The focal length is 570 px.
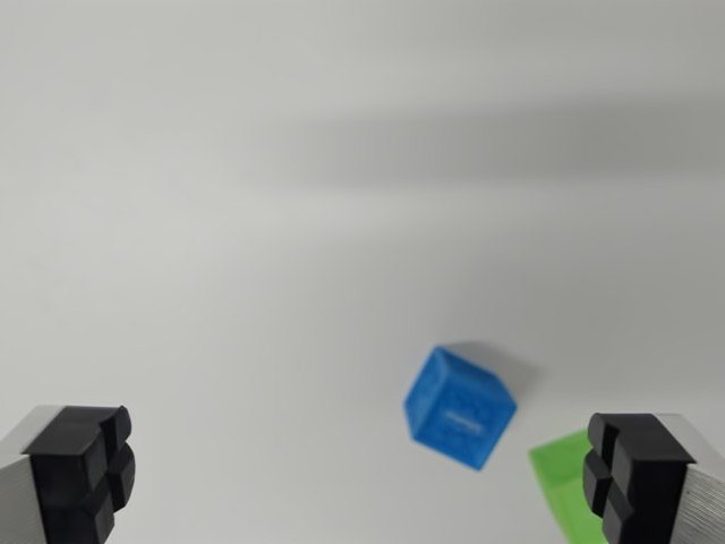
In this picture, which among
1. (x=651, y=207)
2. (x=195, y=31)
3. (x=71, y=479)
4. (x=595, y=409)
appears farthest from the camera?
(x=595, y=409)

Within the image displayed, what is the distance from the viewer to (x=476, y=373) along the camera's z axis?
15.97 inches

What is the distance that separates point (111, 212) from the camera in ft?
1.305

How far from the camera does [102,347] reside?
418 mm

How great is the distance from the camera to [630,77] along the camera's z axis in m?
0.386

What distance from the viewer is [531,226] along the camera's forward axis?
1.332ft

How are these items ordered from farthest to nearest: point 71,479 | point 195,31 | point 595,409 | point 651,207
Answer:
point 595,409, point 651,207, point 195,31, point 71,479

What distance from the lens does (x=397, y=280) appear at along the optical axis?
41.2 cm

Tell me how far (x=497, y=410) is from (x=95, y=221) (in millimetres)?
303

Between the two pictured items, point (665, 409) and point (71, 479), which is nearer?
point (71, 479)

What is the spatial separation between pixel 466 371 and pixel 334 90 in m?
0.212

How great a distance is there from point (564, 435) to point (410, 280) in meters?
0.170

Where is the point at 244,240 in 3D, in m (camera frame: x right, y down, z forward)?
(-0.090, -0.024, 0.404)

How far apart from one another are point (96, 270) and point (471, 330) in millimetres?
271

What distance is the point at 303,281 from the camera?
411 millimetres

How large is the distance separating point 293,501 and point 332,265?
18.9 centimetres

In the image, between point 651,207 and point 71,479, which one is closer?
point 71,479

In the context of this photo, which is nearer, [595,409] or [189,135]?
[189,135]

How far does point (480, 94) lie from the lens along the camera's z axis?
38.7 centimetres

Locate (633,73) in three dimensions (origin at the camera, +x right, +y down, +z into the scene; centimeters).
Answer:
(17.4, -13.4, 38.6)

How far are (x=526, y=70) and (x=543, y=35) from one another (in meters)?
0.024

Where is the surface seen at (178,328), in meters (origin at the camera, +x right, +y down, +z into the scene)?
(-0.140, 0.039, 0.416)

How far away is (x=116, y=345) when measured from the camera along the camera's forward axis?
0.418 metres
